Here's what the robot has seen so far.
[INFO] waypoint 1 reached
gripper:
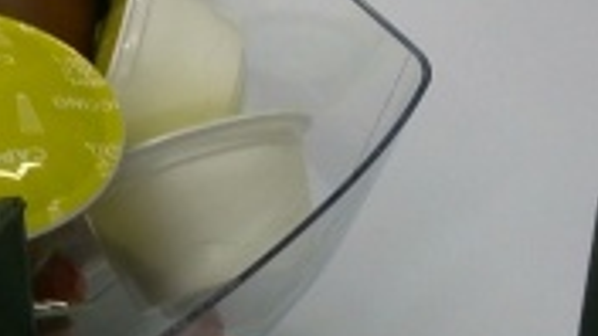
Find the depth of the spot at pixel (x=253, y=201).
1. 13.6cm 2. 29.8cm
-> 1
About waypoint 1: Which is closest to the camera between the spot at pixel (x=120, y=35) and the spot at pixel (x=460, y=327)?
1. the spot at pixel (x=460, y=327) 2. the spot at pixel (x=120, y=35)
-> 2
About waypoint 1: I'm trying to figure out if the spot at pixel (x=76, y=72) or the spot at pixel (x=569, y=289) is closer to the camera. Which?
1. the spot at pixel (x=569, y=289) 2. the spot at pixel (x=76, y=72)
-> 2
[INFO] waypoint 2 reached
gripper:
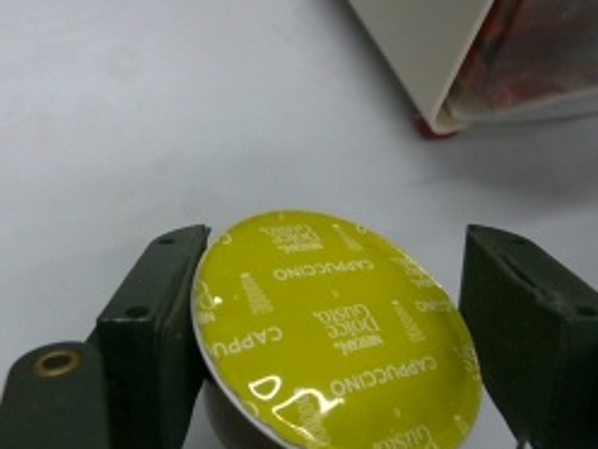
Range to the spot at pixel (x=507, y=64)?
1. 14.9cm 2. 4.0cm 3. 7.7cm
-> 1
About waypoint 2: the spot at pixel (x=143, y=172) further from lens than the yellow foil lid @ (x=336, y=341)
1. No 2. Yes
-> 2
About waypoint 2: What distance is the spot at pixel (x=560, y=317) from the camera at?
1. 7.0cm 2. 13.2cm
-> 1
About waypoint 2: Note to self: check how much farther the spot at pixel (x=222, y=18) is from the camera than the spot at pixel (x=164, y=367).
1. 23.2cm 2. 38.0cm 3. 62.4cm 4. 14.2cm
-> 4
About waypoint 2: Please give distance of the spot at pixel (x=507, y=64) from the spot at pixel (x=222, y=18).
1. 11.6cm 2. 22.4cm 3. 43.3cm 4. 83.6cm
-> 1
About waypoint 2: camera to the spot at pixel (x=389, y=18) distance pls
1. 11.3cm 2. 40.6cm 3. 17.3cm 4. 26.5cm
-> 3
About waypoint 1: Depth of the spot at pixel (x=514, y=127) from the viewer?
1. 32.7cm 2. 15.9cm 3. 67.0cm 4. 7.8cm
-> 1
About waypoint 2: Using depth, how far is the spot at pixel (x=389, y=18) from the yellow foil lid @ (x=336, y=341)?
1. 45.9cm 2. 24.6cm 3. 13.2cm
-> 3
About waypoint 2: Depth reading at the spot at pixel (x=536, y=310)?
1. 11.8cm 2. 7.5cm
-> 2
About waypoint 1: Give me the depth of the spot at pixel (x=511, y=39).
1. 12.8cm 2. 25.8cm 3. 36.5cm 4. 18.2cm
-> 3
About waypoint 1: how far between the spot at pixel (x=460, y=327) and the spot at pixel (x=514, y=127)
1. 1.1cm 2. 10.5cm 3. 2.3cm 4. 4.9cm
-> 2
